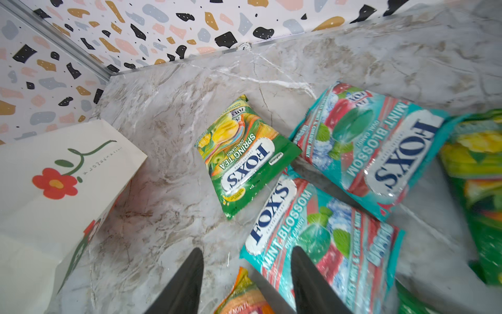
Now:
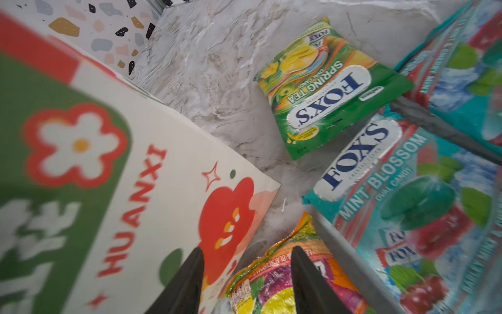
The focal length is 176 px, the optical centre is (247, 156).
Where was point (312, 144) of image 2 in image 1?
[241, 203]
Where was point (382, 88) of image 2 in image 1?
[282, 154]
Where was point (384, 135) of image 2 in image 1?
[286, 193]
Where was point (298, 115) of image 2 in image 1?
[229, 179]
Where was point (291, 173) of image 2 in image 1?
[232, 228]
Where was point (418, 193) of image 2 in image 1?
[309, 238]
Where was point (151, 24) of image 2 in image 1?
[99, 90]
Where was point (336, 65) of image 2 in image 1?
[251, 137]
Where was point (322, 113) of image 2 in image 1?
[246, 177]
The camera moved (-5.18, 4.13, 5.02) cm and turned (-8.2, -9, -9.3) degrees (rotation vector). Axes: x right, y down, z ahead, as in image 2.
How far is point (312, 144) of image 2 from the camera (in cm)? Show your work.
Same point in image 1: (241, 203)
Lens distortion: small
With the camera's turn undone = (241, 203) rotated by (8.2, 9, 9.3) degrees = (263, 178)
Parallax in x = 263 - 312 = -49 px
Pixels from centre = 263 - 247 = 16 px
Depth = (focal length · move right - pixels from centre · move ahead) / parallax = (176 · (-5.18) - 16 · 5.02) / (-49) = (-911.68 - 80.32) / (-49) = -992 / (-49) = 20.2 cm
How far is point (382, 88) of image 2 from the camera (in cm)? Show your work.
Same point in image 1: (282, 154)
Lens distortion: small
With the camera's turn undone = (282, 154) rotated by (8.2, 9, 9.3) degrees = (314, 136)
Parallax in x = 314 - 382 = -68 px
Pixels from centre = 314 - 247 = 67 px
Depth = (focal length · move right - pixels from centre · move ahead) / parallax = (176 · (-5.18) - 67 · 5.02) / (-68) = (-911.68 - 336.34) / (-68) = -1248.02 / (-68) = 18.4 cm
